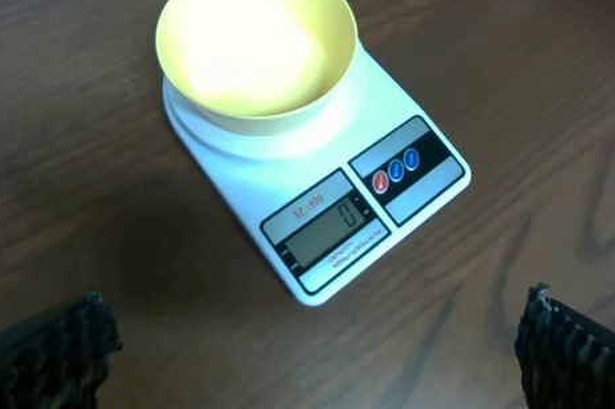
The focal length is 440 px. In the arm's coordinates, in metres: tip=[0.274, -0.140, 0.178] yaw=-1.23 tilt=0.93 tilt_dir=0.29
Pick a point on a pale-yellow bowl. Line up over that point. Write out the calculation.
Pale-yellow bowl: pixel (257, 40)
Spot straight below the gripper: (296, 364)
Offset right in the picture: about -0.035 m
Offset up in the picture: about 0.206 m
Picture right, in the arm's axes = (cos(yaw), sin(yaw)) = (cos(-1.23), sin(-1.23)) = (0.334, -0.942)
Picture up, in the arm's axes = (-sin(yaw), cos(yaw)) = (0.942, 0.334)
Move = offset right * picture right + offset up * picture up = -0.035 * (0.334, -0.942) + 0.206 * (0.942, 0.334) = (0.182, 0.102) m
New position = tip + move = (0.274, -0.140) + (0.182, 0.102) = (0.456, -0.038) m
Length of the move = sqrt(0.182^2 + 0.102^2) = 0.209 m
Lined up before the move (within 0.02 m)? 0.209 >= 0.02, so no
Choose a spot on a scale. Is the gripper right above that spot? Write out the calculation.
Scale: pixel (239, 179)
Spot straight below the gripper: (296, 364)
Offset right in the picture: about -0.041 m
Offset up in the picture: about 0.109 m
Picture right, in the arm's axes = (cos(yaw), sin(yaw)) = (cos(-1.23), sin(-1.23)) = (0.334, -0.942)
Picture up, in the arm's axes = (-sin(yaw), cos(yaw)) = (0.942, 0.334)
Move = offset right * picture right + offset up * picture up = -0.041 * (0.334, -0.942) + 0.109 * (0.942, 0.334) = (0.089, 0.075) m
New position = tip + move = (0.274, -0.140) + (0.089, 0.075) = (0.363, -0.065) m
Length of the move = sqrt(0.089^2 + 0.075^2) = 0.116 m
Lined up (within 0.02 m)? 0.116 >= 0.02, so no
